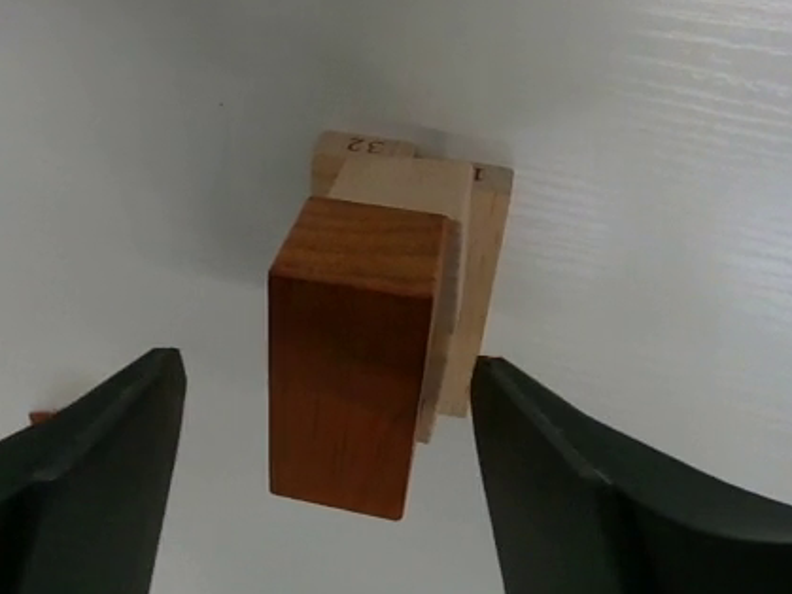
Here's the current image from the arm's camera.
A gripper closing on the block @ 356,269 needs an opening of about 1 inch.
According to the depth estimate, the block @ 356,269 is 5 inches from the camera.
